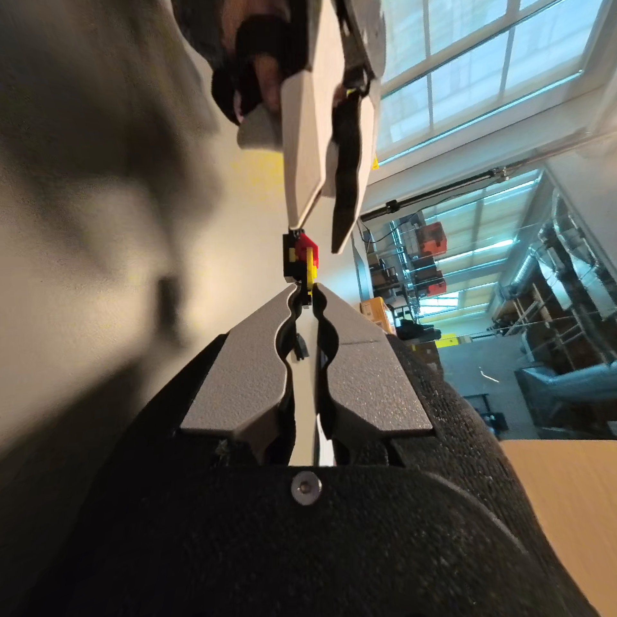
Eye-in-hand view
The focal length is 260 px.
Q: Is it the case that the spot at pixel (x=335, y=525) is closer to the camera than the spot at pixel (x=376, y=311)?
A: yes
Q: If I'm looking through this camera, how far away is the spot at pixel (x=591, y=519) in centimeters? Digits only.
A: 34.5
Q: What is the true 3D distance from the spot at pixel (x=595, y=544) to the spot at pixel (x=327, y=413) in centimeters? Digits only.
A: 52.0
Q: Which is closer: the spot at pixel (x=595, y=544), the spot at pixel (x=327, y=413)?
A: spot at pixel (x=327, y=413)
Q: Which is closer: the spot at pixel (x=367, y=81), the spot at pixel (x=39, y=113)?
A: spot at pixel (x=39, y=113)
